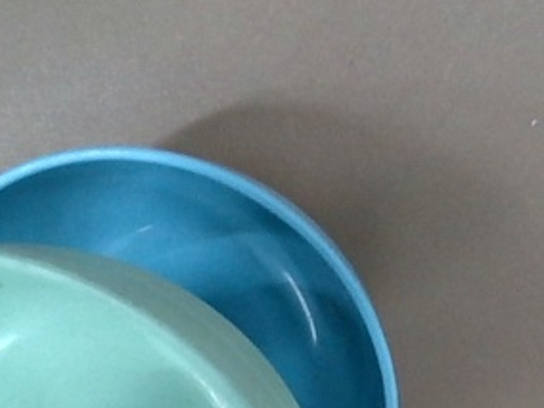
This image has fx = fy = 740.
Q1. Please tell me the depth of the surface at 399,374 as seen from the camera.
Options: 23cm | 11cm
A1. 23cm

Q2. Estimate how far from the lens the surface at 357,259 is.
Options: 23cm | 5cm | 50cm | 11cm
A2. 23cm

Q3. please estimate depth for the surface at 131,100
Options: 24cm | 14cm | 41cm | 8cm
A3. 24cm

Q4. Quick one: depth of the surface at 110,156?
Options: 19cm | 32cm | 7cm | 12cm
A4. 19cm

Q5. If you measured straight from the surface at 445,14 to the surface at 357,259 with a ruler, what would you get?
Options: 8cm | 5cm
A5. 8cm

